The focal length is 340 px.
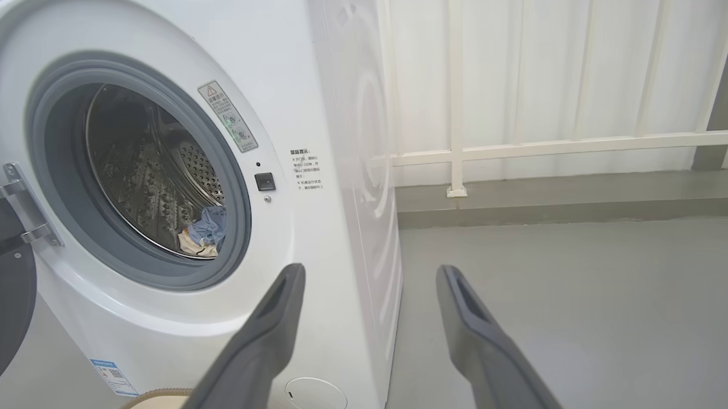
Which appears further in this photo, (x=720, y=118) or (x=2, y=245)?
(x=720, y=118)

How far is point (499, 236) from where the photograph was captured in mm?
1113

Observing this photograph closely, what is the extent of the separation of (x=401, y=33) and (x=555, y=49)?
49.7 centimetres

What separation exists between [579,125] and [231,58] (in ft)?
3.988

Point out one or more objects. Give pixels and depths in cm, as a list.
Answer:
- clothes (204,232): 60.6 cm
- white washing machine (334,260): 41.3 cm
- raised ledge (571,200): 113.3 cm
- white railing (571,142): 118.8 cm

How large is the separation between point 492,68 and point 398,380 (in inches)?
40.82

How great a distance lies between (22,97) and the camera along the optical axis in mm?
426

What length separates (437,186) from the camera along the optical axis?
1378 millimetres

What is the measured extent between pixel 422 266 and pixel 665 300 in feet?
1.938

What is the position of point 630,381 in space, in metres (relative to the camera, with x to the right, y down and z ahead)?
(0.484, 0.319, 0.559)

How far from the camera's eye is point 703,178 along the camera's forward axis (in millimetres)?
1156

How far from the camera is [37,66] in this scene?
405 mm

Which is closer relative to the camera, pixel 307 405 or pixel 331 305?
pixel 331 305

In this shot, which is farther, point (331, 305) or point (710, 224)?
point (710, 224)

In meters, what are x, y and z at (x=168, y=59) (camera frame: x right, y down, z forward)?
(-0.212, -0.156, 0.372)

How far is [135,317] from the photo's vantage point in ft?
1.765

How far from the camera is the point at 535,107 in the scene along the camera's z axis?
47.23 inches

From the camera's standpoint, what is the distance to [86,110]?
19.53 inches
